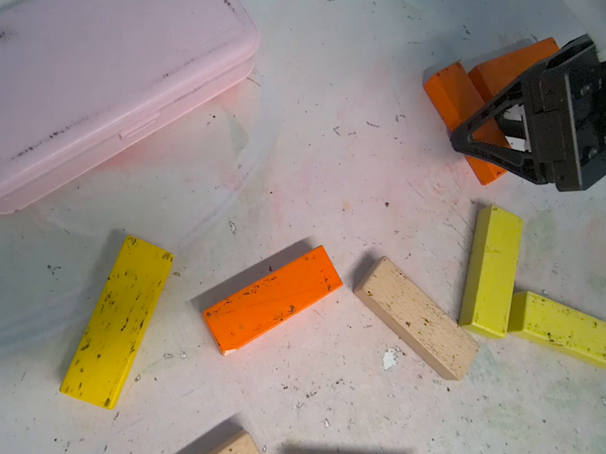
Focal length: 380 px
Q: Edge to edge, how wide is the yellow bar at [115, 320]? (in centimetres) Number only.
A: 3.0
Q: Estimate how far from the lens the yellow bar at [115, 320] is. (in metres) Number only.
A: 0.214
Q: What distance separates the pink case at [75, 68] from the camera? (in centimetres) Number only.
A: 21.5
